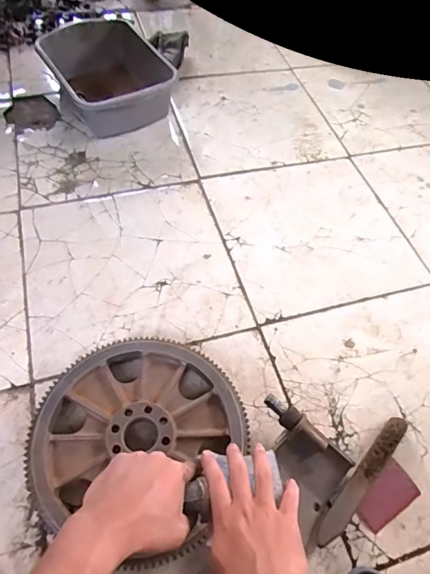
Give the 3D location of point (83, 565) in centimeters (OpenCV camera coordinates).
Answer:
(-9.8, 20.6, 30.9)

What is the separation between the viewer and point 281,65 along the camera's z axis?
1.244m

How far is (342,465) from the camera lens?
655 mm

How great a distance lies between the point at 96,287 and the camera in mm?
812

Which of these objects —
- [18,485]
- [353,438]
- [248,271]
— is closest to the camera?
[18,485]

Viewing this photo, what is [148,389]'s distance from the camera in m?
0.664

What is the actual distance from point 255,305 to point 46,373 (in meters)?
0.394

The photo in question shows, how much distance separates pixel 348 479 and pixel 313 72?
1116mm

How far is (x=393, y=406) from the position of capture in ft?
2.362

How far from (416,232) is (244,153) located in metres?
0.443

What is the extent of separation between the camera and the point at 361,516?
622 mm

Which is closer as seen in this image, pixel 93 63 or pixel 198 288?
pixel 198 288

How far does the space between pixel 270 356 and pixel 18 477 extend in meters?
0.448

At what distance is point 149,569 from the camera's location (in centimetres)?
56.9

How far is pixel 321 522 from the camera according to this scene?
60.6 centimetres

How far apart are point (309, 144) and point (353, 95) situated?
28.6cm

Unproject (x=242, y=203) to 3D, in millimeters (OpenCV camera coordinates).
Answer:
(62, -188, 943)

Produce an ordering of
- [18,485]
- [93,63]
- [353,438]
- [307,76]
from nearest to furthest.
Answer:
[18,485]
[353,438]
[93,63]
[307,76]

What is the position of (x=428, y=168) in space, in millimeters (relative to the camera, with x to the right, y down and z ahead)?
(545, -303, 1069)

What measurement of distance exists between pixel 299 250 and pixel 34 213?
0.574 meters

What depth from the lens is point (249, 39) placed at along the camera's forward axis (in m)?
1.295

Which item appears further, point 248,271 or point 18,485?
point 248,271
